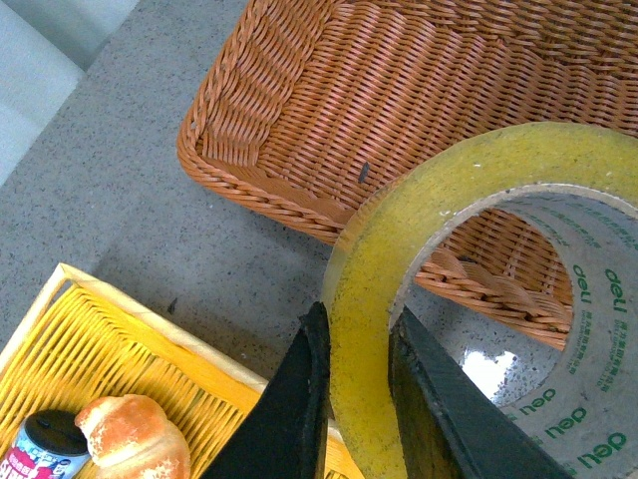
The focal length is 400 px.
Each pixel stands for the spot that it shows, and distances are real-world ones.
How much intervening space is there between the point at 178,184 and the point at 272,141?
0.295 ft

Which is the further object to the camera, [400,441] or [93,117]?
[93,117]

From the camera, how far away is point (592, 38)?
0.918 ft

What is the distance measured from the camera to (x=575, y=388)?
0.427 ft

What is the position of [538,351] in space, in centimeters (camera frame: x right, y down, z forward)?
(14.6, 7.0, 26.1)

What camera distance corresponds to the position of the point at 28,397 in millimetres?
267

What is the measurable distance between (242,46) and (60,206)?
0.217 m

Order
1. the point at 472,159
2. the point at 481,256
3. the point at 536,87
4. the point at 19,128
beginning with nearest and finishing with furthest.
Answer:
the point at 472,159
the point at 481,256
the point at 536,87
the point at 19,128

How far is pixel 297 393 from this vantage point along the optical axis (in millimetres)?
69

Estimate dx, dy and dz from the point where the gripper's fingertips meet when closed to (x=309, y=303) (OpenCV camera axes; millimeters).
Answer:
(-17, 25, 193)

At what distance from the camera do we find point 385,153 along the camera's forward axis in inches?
11.75

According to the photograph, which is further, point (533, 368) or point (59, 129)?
point (59, 129)

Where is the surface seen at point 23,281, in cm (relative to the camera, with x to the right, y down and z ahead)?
(-25.1, 3.1, 33.5)

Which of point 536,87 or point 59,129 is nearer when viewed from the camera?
point 536,87

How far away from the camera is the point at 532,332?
20.6 centimetres

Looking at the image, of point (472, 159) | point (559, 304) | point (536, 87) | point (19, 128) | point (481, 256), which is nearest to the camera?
point (472, 159)

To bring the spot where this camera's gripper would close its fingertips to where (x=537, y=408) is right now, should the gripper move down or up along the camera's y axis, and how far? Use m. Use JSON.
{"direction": "down", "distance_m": 0.038}

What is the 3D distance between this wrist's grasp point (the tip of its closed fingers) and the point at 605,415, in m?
0.083

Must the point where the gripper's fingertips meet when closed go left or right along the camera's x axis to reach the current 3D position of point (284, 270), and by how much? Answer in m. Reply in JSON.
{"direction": "left", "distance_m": 0.036}

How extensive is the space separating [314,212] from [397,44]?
0.172m

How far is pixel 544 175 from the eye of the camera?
0.093 metres

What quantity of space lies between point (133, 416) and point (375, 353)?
0.707 feet

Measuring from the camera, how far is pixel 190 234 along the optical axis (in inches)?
12.76

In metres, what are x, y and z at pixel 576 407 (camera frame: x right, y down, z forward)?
(0.082, 0.052, 0.126)

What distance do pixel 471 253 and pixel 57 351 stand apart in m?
0.291

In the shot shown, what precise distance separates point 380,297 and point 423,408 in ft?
0.089

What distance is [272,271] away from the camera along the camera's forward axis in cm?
30.5
